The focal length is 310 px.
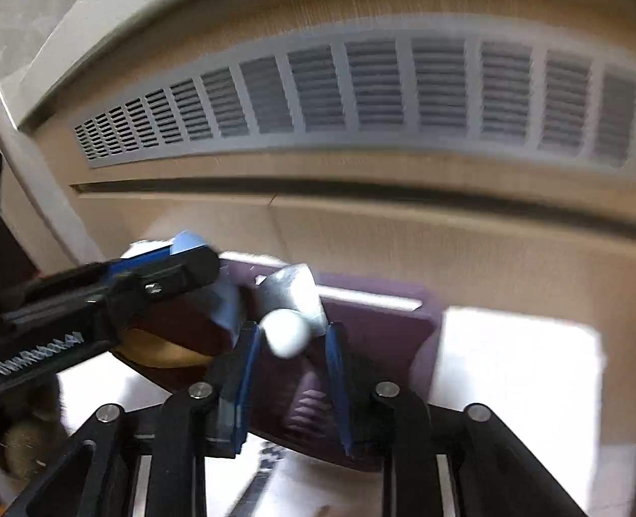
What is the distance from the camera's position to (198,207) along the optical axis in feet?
1.04

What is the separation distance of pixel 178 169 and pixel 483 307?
316 millimetres

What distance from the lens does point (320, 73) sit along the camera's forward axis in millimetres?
165

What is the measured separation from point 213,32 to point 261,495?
1.082 feet

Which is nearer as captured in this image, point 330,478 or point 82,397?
point 330,478

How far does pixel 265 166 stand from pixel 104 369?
281 mm

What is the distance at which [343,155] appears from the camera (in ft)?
0.66

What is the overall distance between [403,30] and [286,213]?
7.11 inches

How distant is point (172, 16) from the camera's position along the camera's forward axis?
0.16m

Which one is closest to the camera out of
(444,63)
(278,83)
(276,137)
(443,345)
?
(444,63)

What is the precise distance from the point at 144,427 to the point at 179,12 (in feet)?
0.81

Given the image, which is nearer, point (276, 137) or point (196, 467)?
point (196, 467)

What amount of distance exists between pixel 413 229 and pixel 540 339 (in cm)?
15.2

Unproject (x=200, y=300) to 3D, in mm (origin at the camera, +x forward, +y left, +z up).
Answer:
(170, 67, -25)

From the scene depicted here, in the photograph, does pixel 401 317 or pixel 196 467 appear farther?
pixel 401 317

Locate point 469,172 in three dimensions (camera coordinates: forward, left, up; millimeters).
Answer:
(173, -96, 53)

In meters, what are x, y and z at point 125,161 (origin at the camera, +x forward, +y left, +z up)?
(0.301, 0.224, 0.114)

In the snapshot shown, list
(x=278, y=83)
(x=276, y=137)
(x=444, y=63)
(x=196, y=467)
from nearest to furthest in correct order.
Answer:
(x=196, y=467) → (x=444, y=63) → (x=278, y=83) → (x=276, y=137)

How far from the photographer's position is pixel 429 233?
22.3 centimetres

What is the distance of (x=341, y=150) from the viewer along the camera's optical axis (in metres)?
0.20

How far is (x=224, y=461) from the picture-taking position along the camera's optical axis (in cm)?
19.6

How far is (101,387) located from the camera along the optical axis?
255 mm

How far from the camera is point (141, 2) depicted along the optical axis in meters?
0.13
